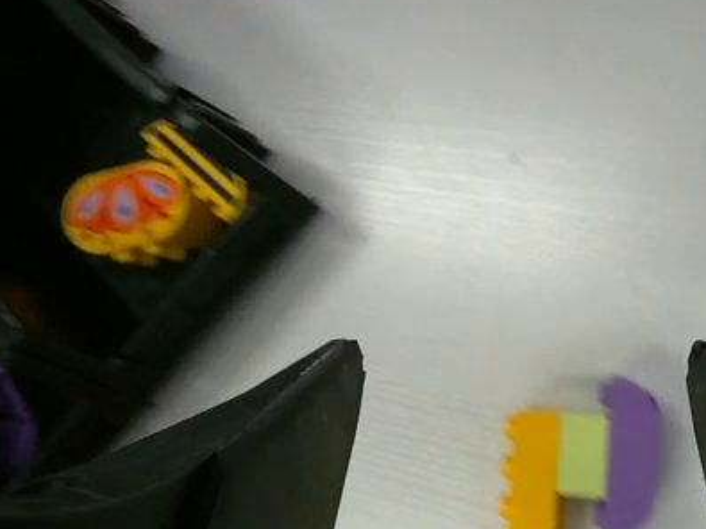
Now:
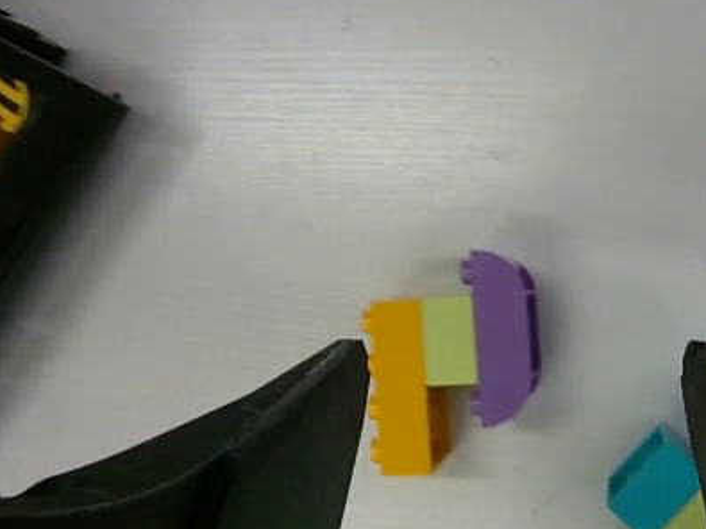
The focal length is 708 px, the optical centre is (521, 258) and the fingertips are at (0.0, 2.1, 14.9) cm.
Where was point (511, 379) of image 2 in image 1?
[635, 498]
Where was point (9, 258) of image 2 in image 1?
[202, 326]
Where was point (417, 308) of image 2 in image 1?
[556, 421]
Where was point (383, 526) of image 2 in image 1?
out of view
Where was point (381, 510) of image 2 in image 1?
out of view
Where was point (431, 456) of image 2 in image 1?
out of view
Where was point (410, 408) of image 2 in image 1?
[538, 511]
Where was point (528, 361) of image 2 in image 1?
[651, 484]
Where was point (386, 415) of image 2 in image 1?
[517, 515]
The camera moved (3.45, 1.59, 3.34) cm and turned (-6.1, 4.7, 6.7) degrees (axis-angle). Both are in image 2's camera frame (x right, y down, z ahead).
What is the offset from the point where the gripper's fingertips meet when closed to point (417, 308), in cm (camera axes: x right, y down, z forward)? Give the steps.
Match in image 1: (556, 421)
Lens distortion: small
Corrected for the turn = (556, 421) rotated by (6.1, -4.7, -6.7) degrees = (512, 341)
Parallax in x = 512 - 417 = 95 px
Pixels from centre = 512 - 521 = -9 px
Depth = (focal length × move right - pixels from centre × move ahead) / parallax = (708 × 3.45 - (-9) × 3.34) / 95 = (2442.6 - (-30.06)) / 95 = 2472.66 / 95 = 26.0 cm
Right of the camera = (x - centre x) × depth / focal length = (417 - 521) × 26.0 / 708 = -3.8 cm
Down from the camera = (y - centre y) × depth / focal length = (308 - 258) × 26.0 / 708 = 1.8 cm
Offset = (right, down, depth) - fingertips = (-3.8, 1.8, 26.0) - (0.0, 2.1, 14.9) = (-3.8, -0.3, 11.1) cm
Between the fingers? no
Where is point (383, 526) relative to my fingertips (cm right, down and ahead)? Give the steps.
Match in image 1: out of view, so can't triangulate
Estimated depth ≈ 28.4 cm
Right of the camera = (x - centre x) × depth / focal length = (383 - 521) × 28.4 / 708 = -5.5 cm
Down from the camera = (y - centre y) × depth / focal length = (526 - 258) × 28.4 / 708 = 10.8 cm
Offset = (right, down, depth) - fingertips = (-5.5, 10.8, 28.4) - (0.0, 2.1, 14.9) = (-5.5, 8.7, 13.5) cm
Between the fingers? no
